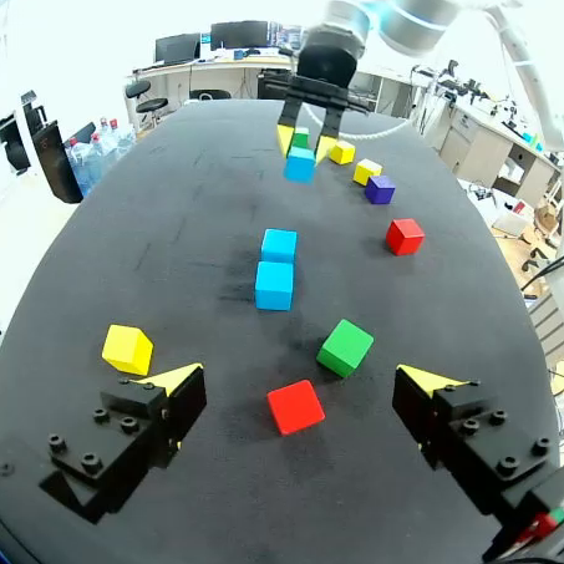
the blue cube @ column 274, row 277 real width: 1 inch
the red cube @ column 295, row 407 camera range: 6 inches
